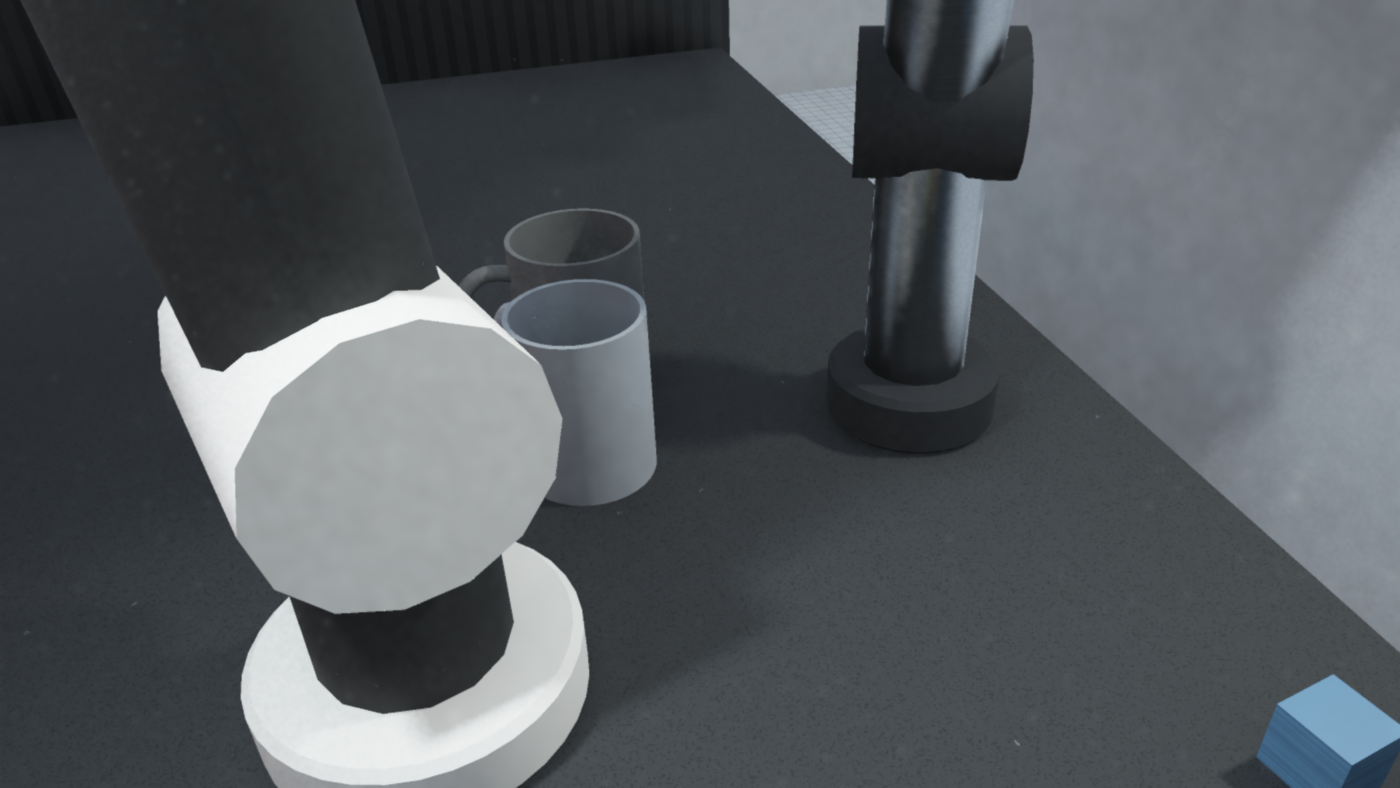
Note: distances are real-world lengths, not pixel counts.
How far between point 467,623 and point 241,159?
19.7 centimetres

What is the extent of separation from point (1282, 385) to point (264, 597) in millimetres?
815

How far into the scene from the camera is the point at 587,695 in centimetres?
45.7

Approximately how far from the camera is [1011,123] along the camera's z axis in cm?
49.5

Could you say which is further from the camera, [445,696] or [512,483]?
[445,696]

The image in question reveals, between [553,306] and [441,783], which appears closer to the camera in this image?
[441,783]

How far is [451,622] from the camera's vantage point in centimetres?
39.6

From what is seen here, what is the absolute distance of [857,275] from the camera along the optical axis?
0.782 meters

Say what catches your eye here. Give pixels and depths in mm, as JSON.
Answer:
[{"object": "block", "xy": [1330, 739], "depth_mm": 388}]

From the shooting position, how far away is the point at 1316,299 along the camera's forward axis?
0.846 meters

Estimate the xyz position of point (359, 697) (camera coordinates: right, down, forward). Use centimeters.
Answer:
(-13.2, 11.8, 40.7)

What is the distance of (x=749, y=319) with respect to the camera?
0.731 meters

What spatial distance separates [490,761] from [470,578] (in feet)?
0.264

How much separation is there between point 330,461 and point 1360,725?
0.381 metres

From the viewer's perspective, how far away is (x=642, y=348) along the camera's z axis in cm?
54.1

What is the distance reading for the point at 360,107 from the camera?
30.1 centimetres

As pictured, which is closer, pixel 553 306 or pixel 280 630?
pixel 280 630

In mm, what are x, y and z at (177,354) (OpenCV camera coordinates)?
(-178, -13, 358)
